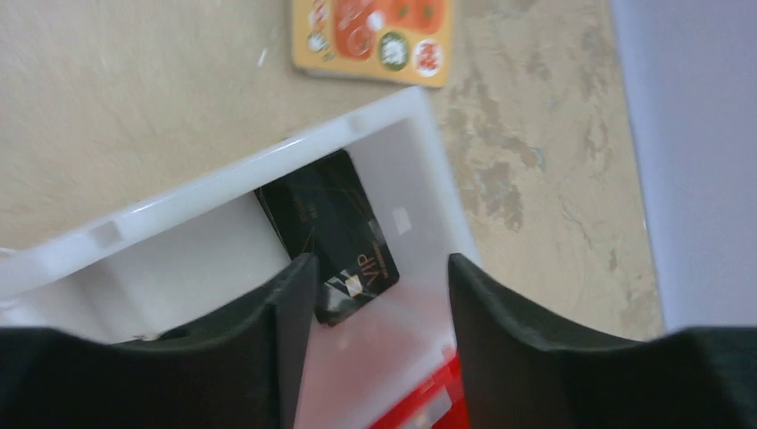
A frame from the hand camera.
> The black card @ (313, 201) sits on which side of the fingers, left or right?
Left, as far as I can tell.
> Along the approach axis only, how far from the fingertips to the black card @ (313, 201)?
5.9 centimetres ahead.
